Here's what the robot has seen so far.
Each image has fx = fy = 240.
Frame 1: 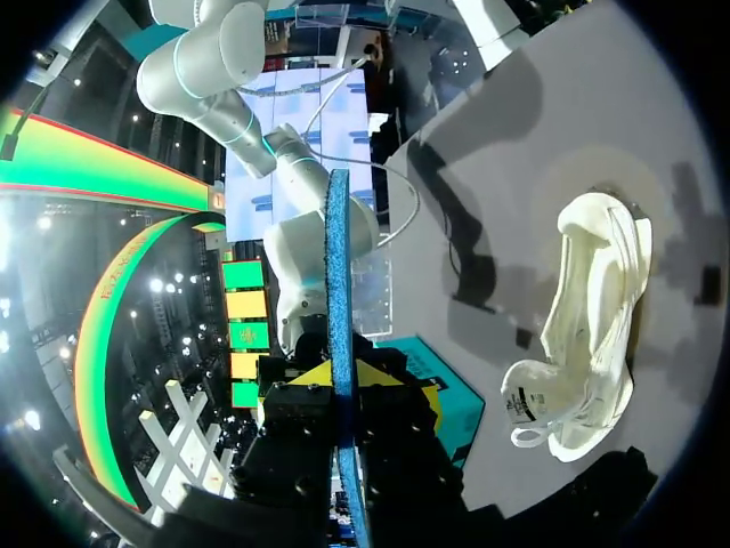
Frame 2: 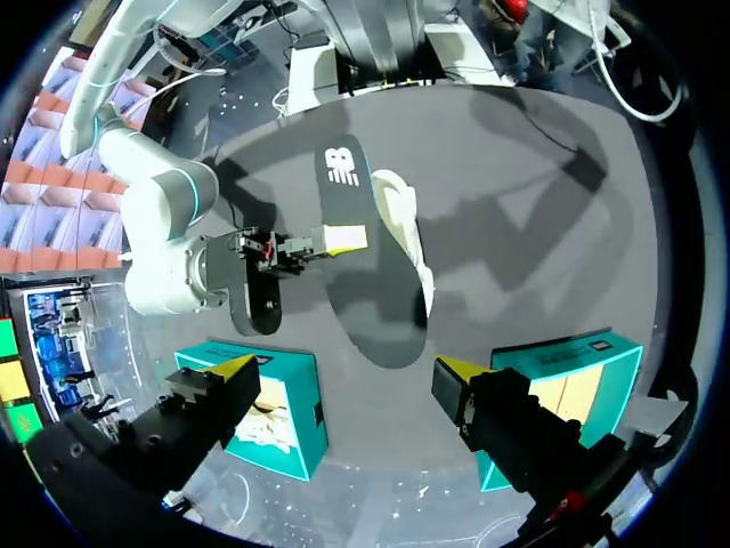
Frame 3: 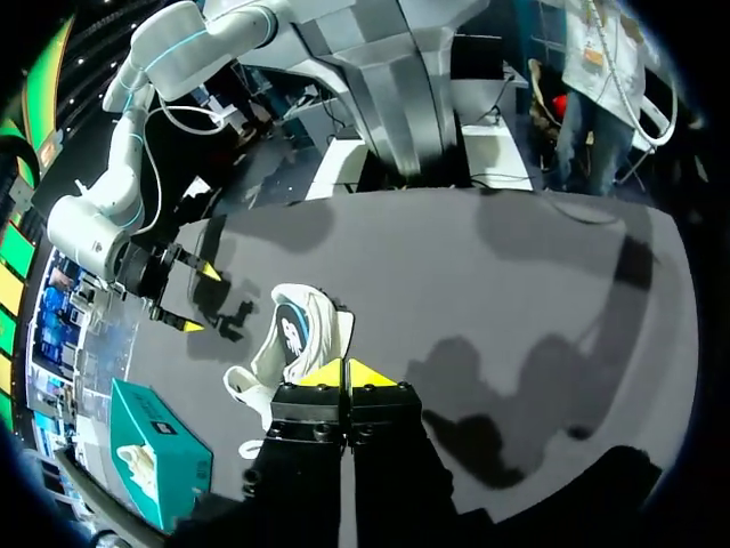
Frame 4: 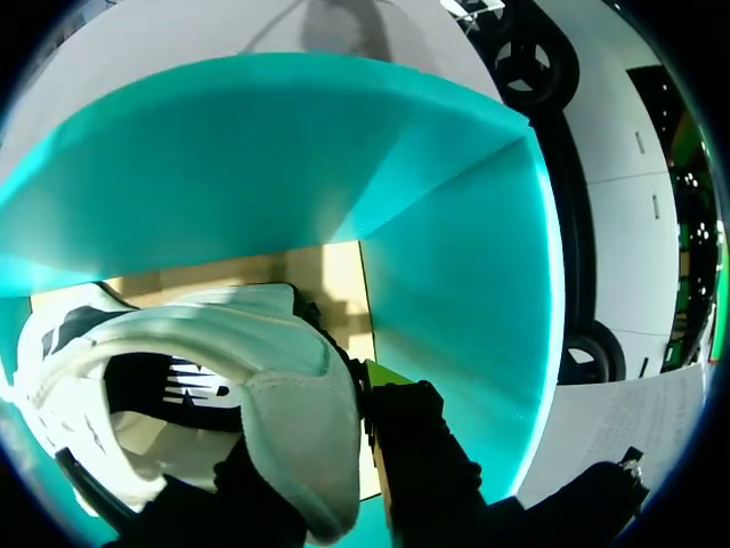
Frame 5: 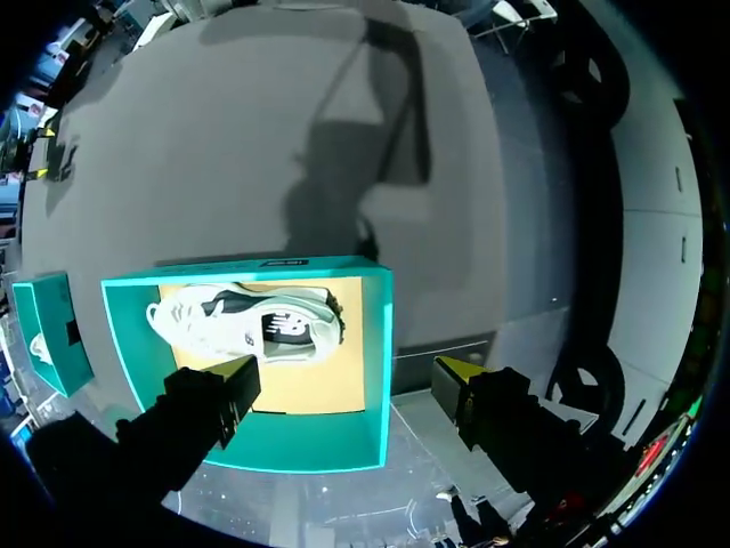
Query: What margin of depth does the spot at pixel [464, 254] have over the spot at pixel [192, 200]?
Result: By about 0.2 feet.
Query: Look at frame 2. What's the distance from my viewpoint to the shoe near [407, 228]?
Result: Approximately 1.2 feet.
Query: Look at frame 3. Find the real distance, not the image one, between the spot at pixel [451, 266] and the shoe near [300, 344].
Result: Best guess: 0.8 feet.
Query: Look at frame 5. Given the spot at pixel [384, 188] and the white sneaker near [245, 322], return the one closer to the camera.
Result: The white sneaker near [245, 322] is the nearer one.
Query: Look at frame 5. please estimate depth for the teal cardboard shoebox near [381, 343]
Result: 0.8 feet, roughly.
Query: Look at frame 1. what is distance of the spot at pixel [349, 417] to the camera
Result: I'd estimate 0.3 feet.
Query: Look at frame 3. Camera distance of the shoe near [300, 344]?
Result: The camera is 1.0 feet from the shoe near [300, 344].
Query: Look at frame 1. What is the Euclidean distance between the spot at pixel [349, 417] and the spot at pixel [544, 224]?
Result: Roughly 1.1 feet in a straight line.
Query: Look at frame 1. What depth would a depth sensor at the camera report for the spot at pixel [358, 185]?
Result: Estimated at 7.2 feet.
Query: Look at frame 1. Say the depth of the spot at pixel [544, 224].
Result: The spot at pixel [544, 224] sits about 0.8 feet away.
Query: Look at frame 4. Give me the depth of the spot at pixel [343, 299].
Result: It's 0.6 feet away.
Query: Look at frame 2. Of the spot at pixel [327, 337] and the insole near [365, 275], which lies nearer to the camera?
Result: The insole near [365, 275] is the nearer one.
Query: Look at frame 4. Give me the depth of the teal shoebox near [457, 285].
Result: It's 0.3 feet away.
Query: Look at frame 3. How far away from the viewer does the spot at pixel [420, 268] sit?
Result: Somewhere near 1.2 feet.
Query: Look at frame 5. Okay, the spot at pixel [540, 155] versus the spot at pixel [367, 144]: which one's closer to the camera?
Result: The nearer one is the spot at pixel [367, 144].
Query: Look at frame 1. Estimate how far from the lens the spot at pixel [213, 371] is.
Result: Close to 21.1 feet.
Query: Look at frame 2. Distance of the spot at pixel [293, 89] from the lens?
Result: Maybe 2.5 feet.
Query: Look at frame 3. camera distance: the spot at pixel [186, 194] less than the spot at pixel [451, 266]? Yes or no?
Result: no
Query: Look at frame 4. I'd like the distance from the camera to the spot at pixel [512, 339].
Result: The depth is 0.2 feet.
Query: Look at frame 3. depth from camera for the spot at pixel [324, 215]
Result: Approximately 1.7 feet.
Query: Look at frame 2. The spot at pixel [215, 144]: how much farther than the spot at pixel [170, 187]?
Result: It's 4.4 feet deeper.
